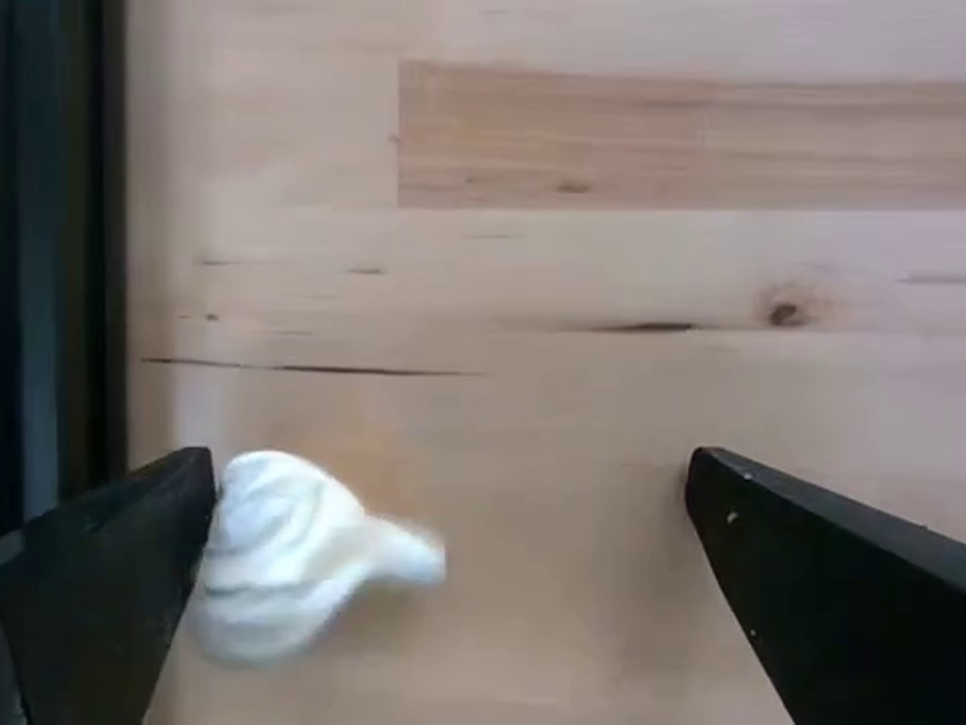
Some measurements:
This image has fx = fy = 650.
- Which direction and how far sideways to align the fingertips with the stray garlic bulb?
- Left 0.027 metres
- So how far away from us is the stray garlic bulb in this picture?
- About 0.108 metres
